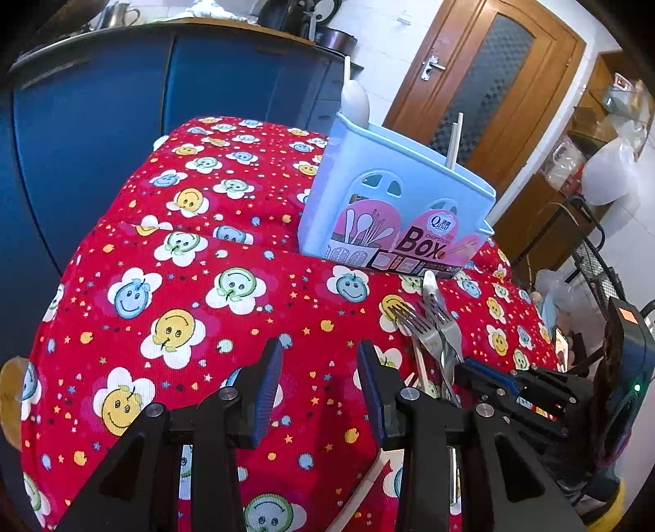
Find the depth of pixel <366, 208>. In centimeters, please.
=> 17.5 centimeters.
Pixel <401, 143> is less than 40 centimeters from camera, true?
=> Yes.
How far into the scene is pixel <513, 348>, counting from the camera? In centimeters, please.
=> 21.9 centimeters.
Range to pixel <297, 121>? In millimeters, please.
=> 1031 millimeters.
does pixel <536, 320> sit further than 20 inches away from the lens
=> No.
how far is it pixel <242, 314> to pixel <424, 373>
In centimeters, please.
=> 13.2 centimeters.
